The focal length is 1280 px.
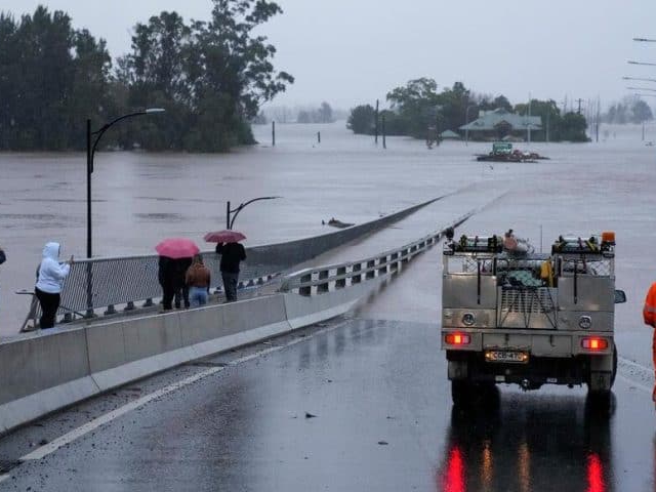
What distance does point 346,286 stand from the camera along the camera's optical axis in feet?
97.8

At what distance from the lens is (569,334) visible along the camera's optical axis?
13055 millimetres

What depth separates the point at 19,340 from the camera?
12.2 metres

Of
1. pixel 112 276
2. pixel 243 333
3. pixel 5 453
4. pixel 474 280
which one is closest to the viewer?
pixel 5 453

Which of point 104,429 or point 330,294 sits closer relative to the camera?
point 104,429

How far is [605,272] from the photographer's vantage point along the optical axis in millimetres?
13468

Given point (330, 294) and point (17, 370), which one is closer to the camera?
point (17, 370)

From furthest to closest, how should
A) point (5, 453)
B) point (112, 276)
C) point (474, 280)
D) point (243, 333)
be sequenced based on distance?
1. point (112, 276)
2. point (243, 333)
3. point (474, 280)
4. point (5, 453)

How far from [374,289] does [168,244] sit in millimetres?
9206

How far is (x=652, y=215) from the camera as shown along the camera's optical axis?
68.3 metres

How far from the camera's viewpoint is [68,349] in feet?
44.0

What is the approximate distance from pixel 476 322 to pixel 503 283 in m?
0.49

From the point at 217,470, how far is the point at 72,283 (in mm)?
14733

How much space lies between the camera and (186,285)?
25.0 m

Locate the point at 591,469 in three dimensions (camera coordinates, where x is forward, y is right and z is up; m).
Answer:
(10.72, 2.22, -1.88)

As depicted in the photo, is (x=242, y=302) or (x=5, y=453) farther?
(x=242, y=302)

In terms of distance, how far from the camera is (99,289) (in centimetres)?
2572

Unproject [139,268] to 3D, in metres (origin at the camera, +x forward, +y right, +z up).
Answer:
(27.68, -4.05, -0.47)

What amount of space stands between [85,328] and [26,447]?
287 cm

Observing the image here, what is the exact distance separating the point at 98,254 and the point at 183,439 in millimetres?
42216

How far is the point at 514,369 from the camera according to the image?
1336 centimetres

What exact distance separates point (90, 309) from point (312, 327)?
4.54 m

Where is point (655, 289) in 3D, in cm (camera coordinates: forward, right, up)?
(1253, 322, -43)
